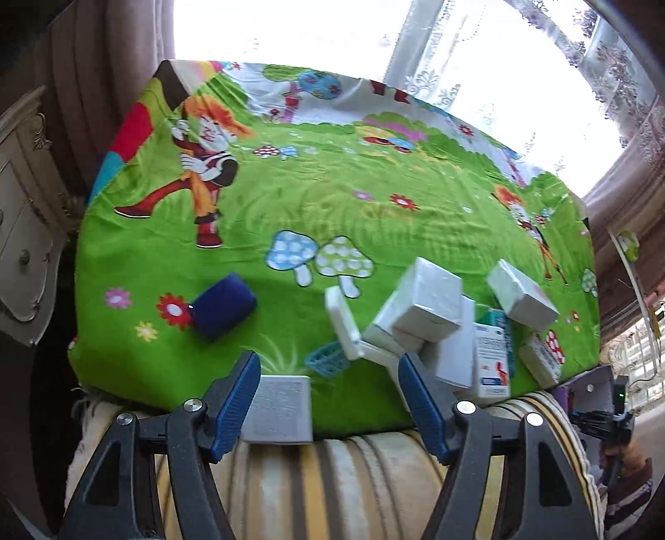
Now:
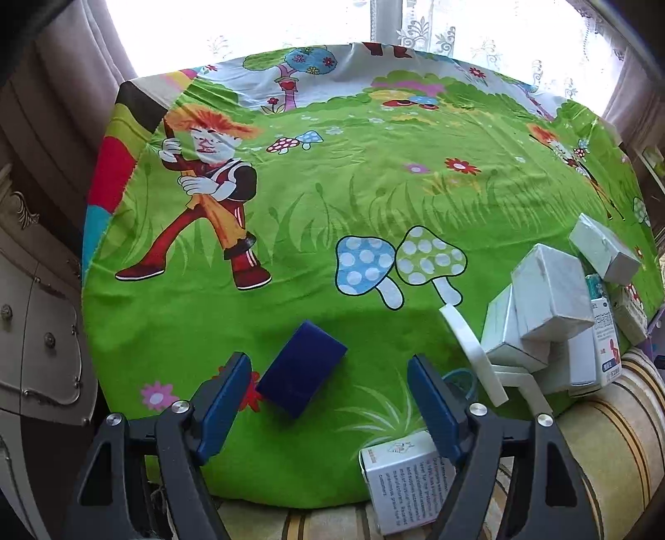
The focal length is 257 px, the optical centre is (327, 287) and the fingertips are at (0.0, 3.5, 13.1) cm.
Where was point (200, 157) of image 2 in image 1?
[201, 142]
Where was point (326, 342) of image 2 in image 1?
[242, 291]
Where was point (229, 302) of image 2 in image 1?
[188, 252]
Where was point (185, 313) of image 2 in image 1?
[155, 250]
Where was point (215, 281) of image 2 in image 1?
[183, 236]
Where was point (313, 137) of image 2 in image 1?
[291, 151]
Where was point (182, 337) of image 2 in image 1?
[148, 265]
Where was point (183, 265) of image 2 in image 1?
[164, 217]
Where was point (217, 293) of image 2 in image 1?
[182, 244]
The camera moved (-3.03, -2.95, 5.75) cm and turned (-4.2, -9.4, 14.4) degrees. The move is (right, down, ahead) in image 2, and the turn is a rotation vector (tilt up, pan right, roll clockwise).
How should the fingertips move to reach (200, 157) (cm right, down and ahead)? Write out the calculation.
In image 1: (201, 142)
Lens distortion: too large to triangulate
Depth by eye: about 22.3 cm
Right of the camera: about -13.5 cm
Down from the camera: about -13.8 cm
From the fingertips = (right, down, depth) - fingertips = (-13.5, -13.8, 22.3) - (0.0, 3.5, 13.1) = (-13.5, -17.3, 9.2) cm
Between the fingers? no
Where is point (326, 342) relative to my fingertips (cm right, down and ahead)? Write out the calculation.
In image 1: (242, 291)
Lens distortion: small
Corrected for the turn = (242, 291) rotated by (4.2, 9.4, -14.4) degrees = (288, 288)
Shift in y = 288 - 342 = -54 px
Pixels from centre = 288 - 287 = 1 px
Depth = (focal length * move down - pixels from centre * move ahead) / shift = (257 * (-2.95) - 1 * 5.75) / (-54) = (-758.15 - 5.75) / (-54) = -763.9 / (-54) = 14.1 cm
Right of the camera = (x - centre x) * depth / focal length = (326 - 327) * 14.1 / 257 = -0.1 cm
Down from the camera = (y - centre y) * depth / focal length = (342 - 287) * 14.1 / 257 = 3.0 cm
From the fingertips = (right, down, depth) - fingertips = (-0.1, 3.0, 14.1) - (0.0, 3.5, 13.1) = (-0.1, -0.5, 1.0) cm
Between the fingers? maybe
